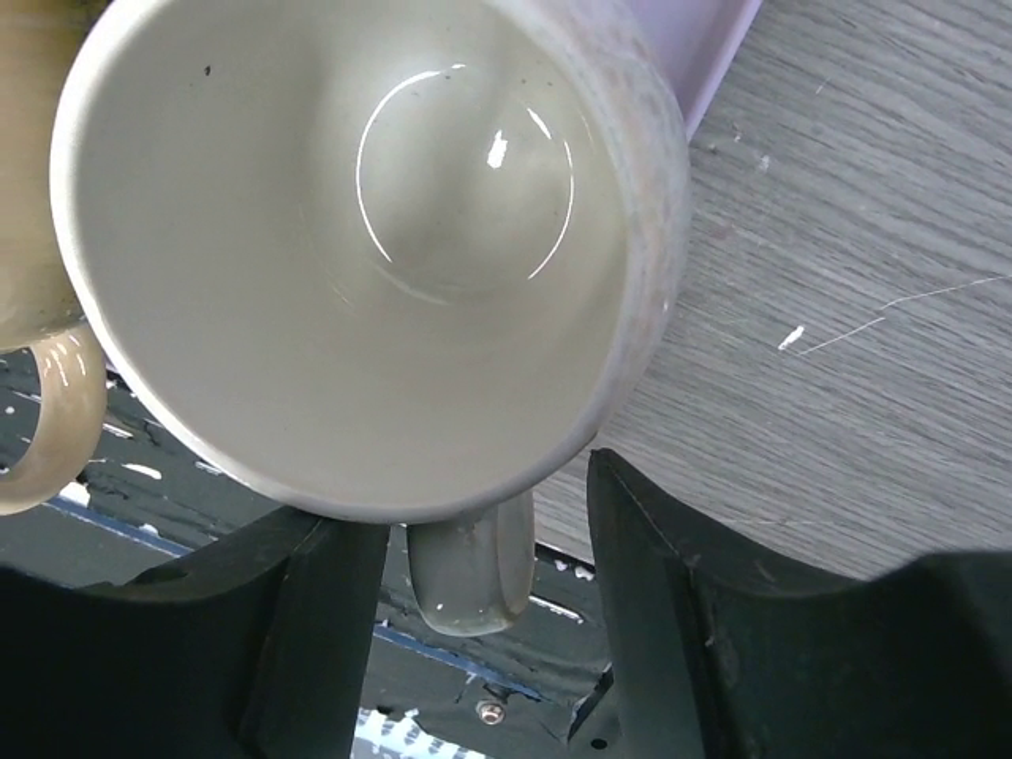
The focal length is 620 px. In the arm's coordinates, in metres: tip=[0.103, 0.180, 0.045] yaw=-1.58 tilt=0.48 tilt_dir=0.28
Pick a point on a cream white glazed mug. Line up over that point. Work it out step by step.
Cream white glazed mug: at (373, 236)
Where the gripper would land: (488, 461)
Error right in the picture: about -0.029 m
Error up in the picture: about 0.050 m
Picture right, in the arm's axes = (cos(yaw), sin(yaw)) = (cos(-1.58), sin(-1.58)) = (-0.009, -1.000)
Picture up, in the arm's axes = (-sin(yaw), cos(yaw)) = (1.000, -0.009)
Move = error right * picture right + error up * picture up = -0.029 * (-0.009, -1.000) + 0.050 * (1.000, -0.009) = (0.050, 0.029) m
Goal = tip + move = (0.103, 0.180) + (0.050, 0.029) = (0.153, 0.209) m
Length of the move = sqrt(0.050^2 + 0.029^2) = 0.058 m
Lined up before moving (within 0.02 m)? 0.058 >= 0.02, so no
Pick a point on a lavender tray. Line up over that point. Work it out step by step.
Lavender tray: at (698, 35)
Where the gripper would land: (488, 461)
Error right in the picture: about 0.042 m
Error up in the picture: about 0.092 m
Picture right, in the arm's axes = (cos(yaw), sin(yaw)) = (cos(-1.58), sin(-1.58)) = (-0.009, -1.000)
Picture up, in the arm's axes = (-sin(yaw), cos(yaw)) = (1.000, -0.009)
Move = error right * picture right + error up * picture up = 0.042 * (-0.009, -1.000) + 0.092 * (1.000, -0.009) = (0.092, -0.043) m
Goal = tip + move = (0.103, 0.180) + (0.092, -0.043) = (0.195, 0.137) m
Length of the move = sqrt(0.092^2 + (-0.043)^2) = 0.102 m
Lined up before moving (within 0.02 m)? 0.102 >= 0.02, so no
